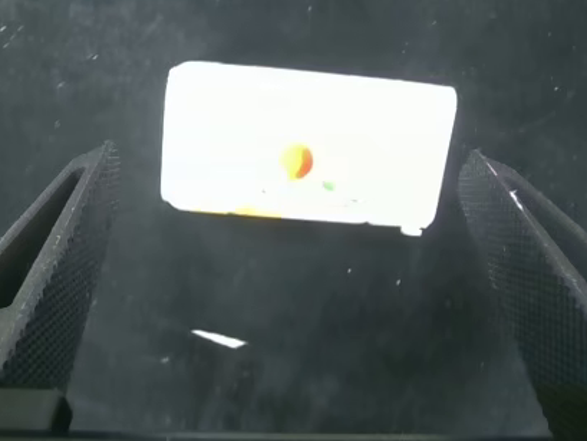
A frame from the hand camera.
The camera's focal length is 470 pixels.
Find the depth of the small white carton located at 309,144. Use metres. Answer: 0.127 m
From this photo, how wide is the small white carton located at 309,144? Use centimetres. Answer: 4.1 cm
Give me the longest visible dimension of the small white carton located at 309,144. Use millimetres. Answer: 79 mm
